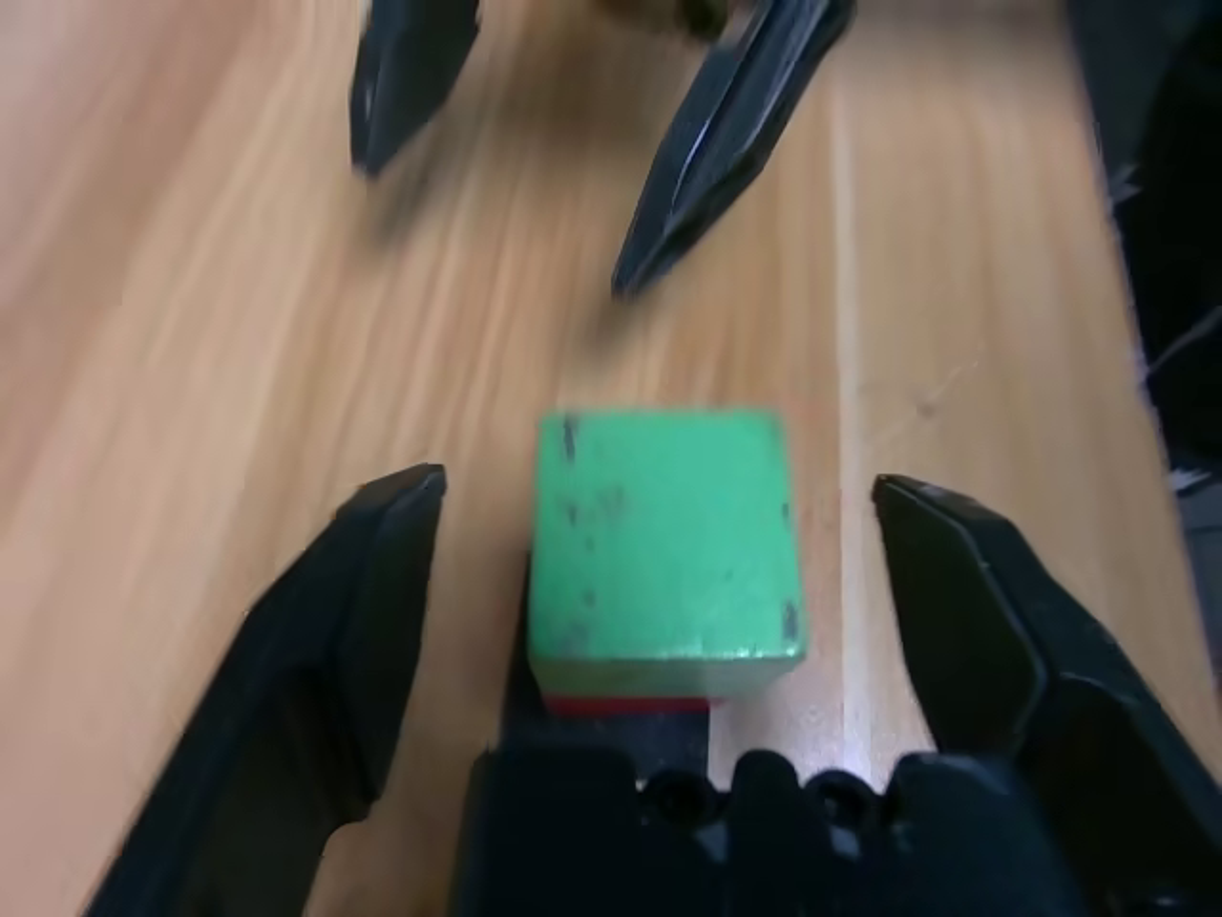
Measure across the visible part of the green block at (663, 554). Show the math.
True size: about 4.1 cm
Endpoints: (531, 554), (797, 554)
Size in pixels = 797 - 531 = 266 px
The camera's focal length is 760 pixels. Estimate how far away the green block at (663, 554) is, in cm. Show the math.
Depth = focal length * true size / size in pixels = 760 * 4.1 / 266 = 11.7 cm
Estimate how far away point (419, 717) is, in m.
0.18
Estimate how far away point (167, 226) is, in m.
0.25
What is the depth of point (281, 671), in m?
0.07
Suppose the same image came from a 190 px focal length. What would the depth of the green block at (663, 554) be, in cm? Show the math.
Depth = focal length * true size / size in pixels = 190 * 4.1 / 266 = 2.9 cm
